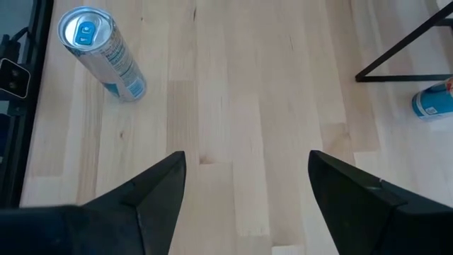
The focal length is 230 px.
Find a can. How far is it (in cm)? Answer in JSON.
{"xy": [90, 36], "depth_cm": 22.2}
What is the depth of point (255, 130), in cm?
34.8
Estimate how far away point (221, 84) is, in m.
0.363
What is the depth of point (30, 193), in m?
0.303
